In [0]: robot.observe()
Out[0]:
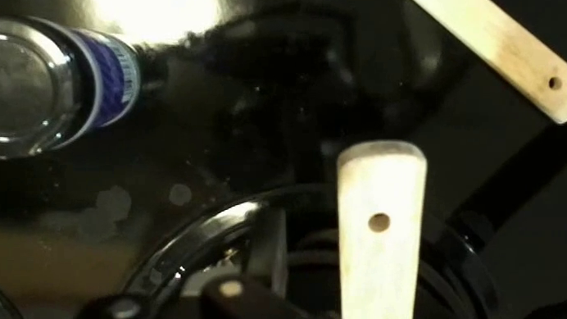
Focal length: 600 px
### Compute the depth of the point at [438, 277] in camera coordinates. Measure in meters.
It's roughly 0.314 meters from the lens.

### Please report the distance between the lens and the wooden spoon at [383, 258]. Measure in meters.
Depth: 0.174 meters.

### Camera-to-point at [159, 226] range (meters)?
Estimated at 0.320 meters.

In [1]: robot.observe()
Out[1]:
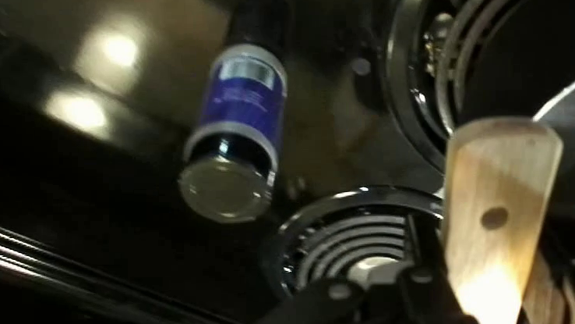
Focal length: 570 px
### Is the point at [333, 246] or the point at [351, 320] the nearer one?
The point at [351, 320].

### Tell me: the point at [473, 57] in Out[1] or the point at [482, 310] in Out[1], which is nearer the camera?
Pretty sure it's the point at [482, 310] in Out[1].

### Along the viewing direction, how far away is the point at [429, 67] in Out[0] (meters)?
Close to 0.311 meters.

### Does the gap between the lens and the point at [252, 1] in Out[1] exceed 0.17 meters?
Yep

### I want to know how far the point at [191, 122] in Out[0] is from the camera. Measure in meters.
The camera is 0.312 meters from the point at [191, 122] in Out[0].

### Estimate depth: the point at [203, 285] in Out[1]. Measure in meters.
That's 0.522 meters.

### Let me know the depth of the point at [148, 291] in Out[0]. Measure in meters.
The camera is 0.322 meters from the point at [148, 291] in Out[0].

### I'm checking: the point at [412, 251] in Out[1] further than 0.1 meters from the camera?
Yep

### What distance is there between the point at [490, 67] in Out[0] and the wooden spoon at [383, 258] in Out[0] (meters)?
Around 0.177 meters, point to point.

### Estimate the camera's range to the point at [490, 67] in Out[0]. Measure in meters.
It's 0.312 meters away.

